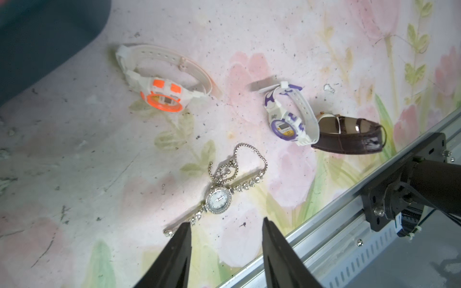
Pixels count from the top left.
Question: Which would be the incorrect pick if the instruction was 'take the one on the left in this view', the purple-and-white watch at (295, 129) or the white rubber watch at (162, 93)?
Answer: the purple-and-white watch

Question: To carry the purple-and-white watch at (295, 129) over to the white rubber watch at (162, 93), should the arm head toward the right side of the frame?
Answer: no

